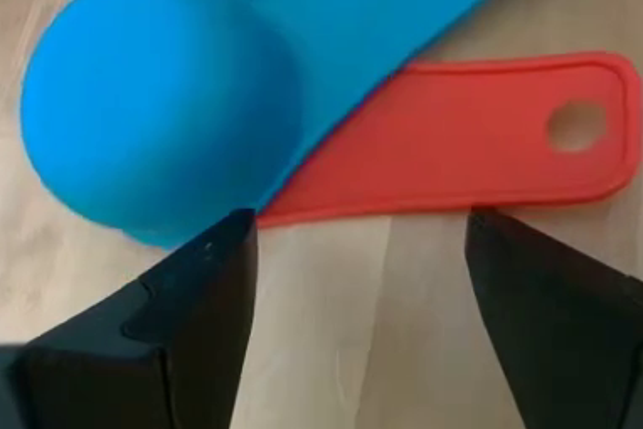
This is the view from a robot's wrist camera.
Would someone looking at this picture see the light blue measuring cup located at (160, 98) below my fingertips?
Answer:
No.
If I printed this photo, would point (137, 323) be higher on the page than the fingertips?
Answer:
No.
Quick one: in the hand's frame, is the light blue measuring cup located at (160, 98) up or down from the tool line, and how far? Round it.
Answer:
Up: 3 centimeters.
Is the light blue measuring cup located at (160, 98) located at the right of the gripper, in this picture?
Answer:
No.
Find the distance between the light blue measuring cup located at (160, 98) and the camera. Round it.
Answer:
~11 centimeters.
